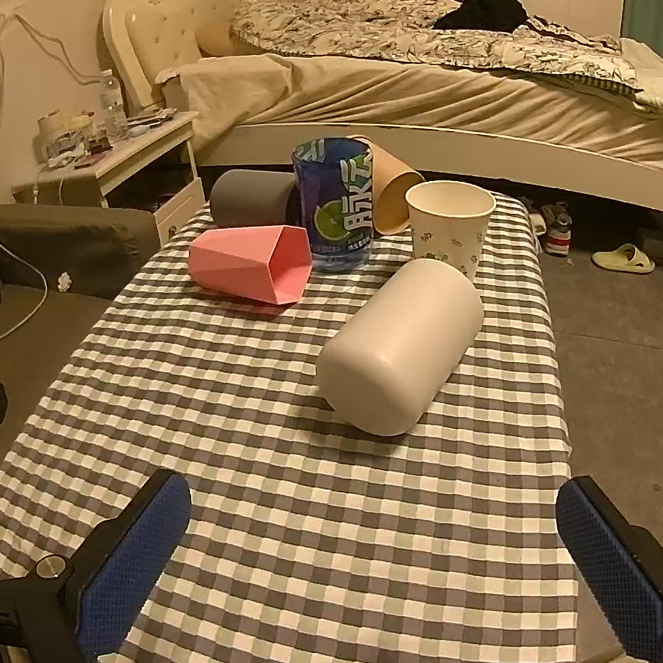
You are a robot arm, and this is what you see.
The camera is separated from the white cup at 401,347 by 240 mm.
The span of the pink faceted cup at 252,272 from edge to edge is 58 mm.
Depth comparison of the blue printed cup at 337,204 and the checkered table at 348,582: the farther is the blue printed cup.
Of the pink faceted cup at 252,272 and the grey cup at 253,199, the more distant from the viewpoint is the grey cup.
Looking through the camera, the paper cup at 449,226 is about 319 mm away.
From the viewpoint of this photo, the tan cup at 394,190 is 419 mm away.
